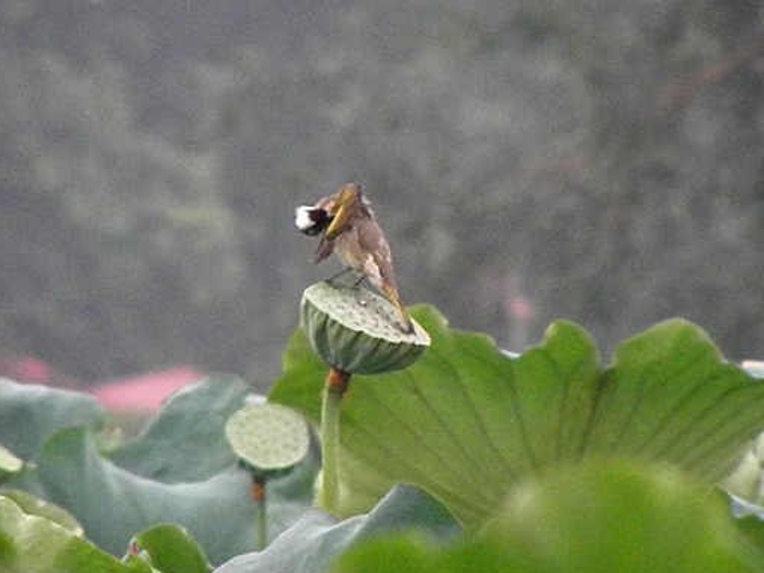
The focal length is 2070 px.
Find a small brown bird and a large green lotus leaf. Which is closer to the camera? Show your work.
Small brown bird: pixel (354, 242), depth ≈ 166.8 cm
Large green lotus leaf: pixel (550, 410), depth ≈ 204.0 cm
Depths: 166.8 < 204.0
Closer to the camera: small brown bird
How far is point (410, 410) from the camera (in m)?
2.041
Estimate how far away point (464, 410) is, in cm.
204.0
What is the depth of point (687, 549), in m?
1.085
